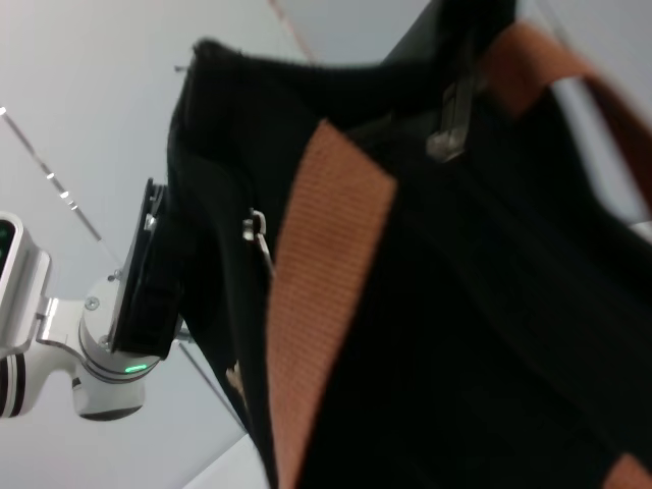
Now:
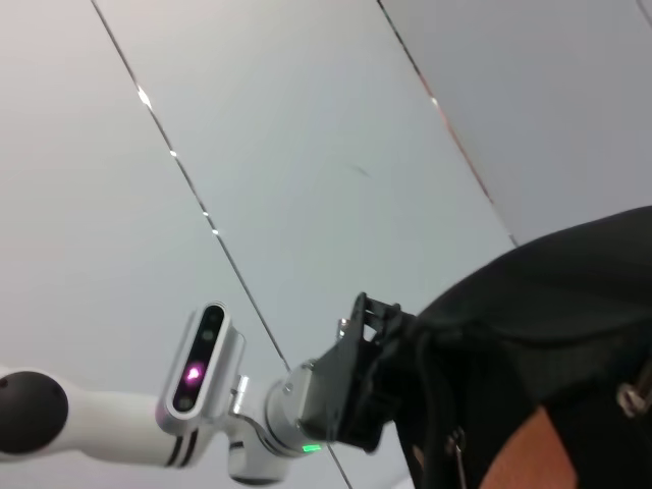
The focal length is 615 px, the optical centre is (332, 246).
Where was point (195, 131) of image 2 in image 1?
[1, 55]
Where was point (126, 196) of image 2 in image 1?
out of view
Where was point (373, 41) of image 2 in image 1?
out of view
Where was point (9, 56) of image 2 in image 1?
out of view
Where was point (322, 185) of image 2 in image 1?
[162, 107]
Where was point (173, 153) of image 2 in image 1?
out of view
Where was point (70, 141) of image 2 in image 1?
out of view
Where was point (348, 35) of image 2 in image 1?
out of view
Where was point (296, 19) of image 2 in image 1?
out of view
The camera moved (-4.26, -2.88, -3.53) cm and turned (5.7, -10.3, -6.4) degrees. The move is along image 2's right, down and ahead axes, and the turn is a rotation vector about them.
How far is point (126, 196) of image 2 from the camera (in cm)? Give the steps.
Same point in image 1: out of view, so can't triangulate
Depth ≈ 85.4 cm
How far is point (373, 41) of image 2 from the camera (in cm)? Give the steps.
Same point in image 1: out of view, so can't triangulate
Depth ≈ 97.4 cm
